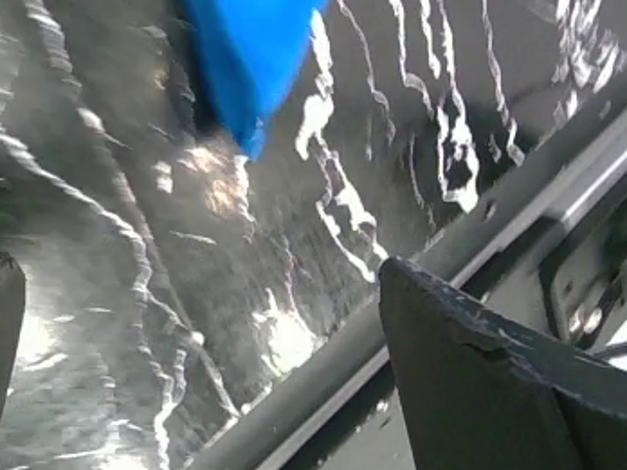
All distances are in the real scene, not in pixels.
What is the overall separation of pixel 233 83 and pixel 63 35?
0.175 feet

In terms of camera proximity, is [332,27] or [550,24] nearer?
[332,27]

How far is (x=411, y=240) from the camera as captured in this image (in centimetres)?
29.0

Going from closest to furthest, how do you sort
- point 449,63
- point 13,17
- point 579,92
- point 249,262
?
point 13,17
point 249,262
point 449,63
point 579,92

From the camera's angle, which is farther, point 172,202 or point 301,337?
point 301,337

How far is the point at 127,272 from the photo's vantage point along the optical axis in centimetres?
20.5

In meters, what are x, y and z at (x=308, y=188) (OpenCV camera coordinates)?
(-0.002, -0.016, 0.247)

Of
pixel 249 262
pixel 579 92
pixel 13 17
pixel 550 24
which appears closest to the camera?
pixel 13 17

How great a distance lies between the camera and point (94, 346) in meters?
0.203

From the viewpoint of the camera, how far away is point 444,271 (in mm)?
328

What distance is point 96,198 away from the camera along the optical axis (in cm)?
19.4

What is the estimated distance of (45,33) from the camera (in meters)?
0.174

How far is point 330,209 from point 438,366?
0.141m

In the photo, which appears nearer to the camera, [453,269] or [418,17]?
[418,17]

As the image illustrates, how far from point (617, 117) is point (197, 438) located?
284 millimetres

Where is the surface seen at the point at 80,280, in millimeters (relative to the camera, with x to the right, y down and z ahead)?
(-67, 13, 195)

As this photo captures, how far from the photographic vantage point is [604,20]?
35.5 cm

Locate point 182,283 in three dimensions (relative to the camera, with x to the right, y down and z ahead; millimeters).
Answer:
(-41, 15, 219)

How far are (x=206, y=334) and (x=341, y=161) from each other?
0.078m

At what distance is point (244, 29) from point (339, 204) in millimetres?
76

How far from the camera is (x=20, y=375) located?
0.618ft

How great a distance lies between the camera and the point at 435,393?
122 mm

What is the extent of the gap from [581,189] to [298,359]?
0.193 metres
